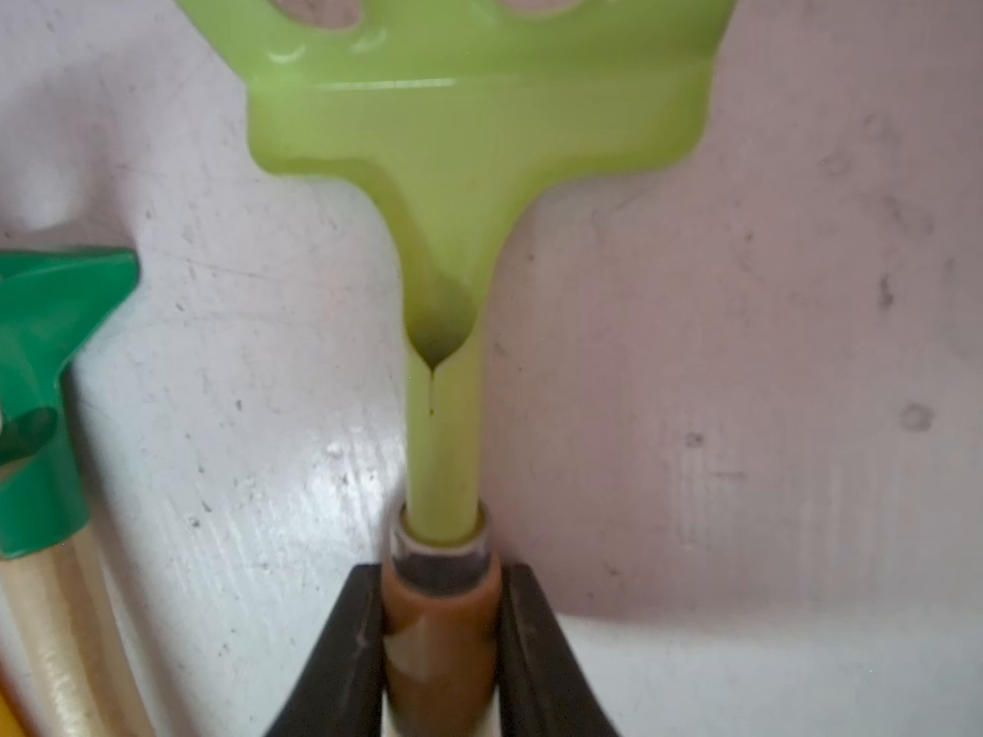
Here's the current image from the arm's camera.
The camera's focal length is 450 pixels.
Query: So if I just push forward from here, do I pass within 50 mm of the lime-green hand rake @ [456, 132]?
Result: no
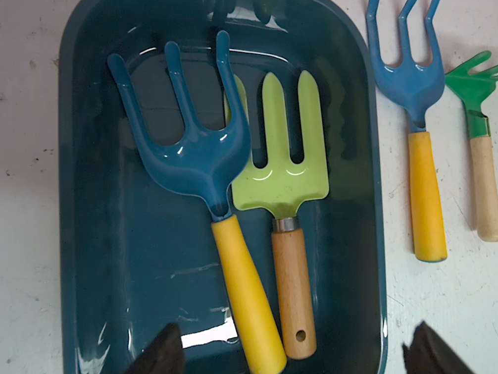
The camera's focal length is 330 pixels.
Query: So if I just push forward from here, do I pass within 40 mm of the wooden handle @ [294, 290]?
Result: no
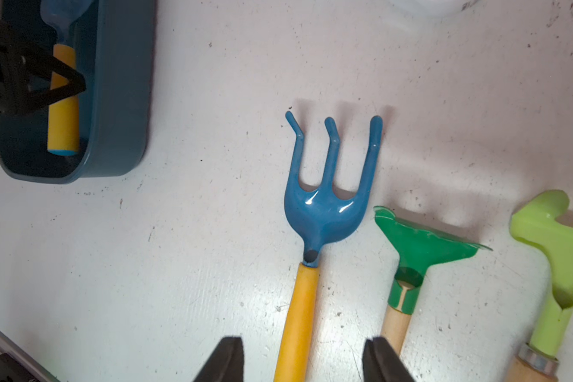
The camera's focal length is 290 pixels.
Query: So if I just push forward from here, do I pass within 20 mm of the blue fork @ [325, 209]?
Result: no
